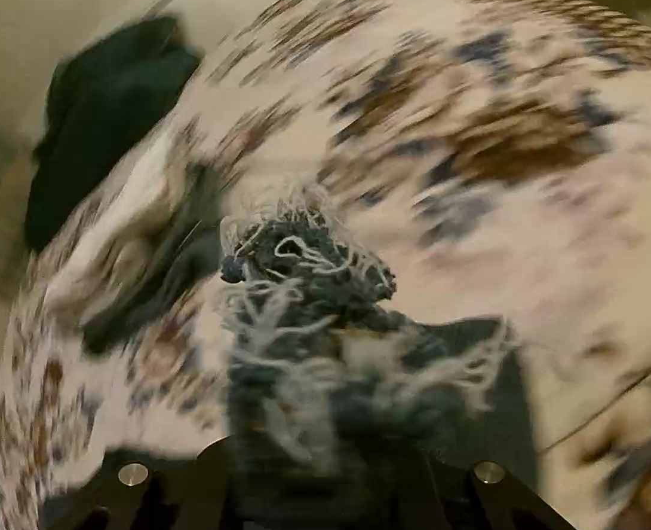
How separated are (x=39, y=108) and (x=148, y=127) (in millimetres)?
1057

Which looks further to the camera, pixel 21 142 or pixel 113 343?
pixel 21 142

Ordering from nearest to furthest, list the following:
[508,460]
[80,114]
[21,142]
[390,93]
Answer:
1. [508,460]
2. [390,93]
3. [80,114]
4. [21,142]

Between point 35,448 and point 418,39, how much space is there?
87.2cm

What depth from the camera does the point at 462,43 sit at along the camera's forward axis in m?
0.372

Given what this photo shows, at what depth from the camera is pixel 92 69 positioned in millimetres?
1128

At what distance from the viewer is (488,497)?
60mm

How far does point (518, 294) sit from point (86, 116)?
1.350 metres

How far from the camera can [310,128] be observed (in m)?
0.432

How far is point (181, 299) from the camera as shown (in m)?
0.383

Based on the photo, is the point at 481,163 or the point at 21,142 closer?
the point at 481,163

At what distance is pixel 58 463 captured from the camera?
35.5 cm

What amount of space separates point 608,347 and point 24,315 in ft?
4.108

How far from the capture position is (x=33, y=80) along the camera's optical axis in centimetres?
126.9

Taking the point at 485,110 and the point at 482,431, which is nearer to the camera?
the point at 482,431

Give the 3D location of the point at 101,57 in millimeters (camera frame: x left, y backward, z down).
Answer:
(913, -1131, -870)

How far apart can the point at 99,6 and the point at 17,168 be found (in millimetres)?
991

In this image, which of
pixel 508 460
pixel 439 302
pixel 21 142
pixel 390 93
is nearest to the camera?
pixel 508 460

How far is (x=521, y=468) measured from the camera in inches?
6.09

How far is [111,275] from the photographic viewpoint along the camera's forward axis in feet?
1.414

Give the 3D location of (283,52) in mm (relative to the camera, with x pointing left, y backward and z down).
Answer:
(87, -698, -462)

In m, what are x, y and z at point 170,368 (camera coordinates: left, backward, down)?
(0.153, -0.331, 0.103)

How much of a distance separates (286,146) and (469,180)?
248 mm
